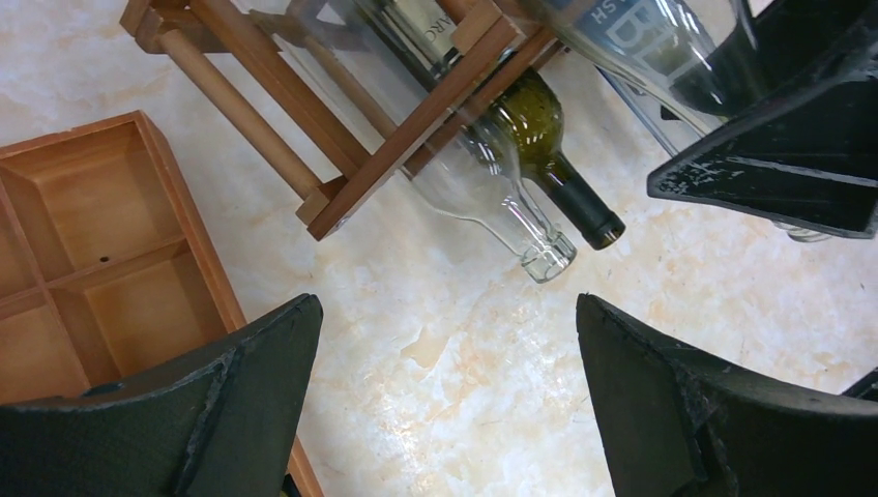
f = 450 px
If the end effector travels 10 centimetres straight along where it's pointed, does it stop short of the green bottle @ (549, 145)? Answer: Yes.
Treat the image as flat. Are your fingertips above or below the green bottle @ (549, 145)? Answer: Below.
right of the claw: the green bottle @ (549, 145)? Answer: Yes.
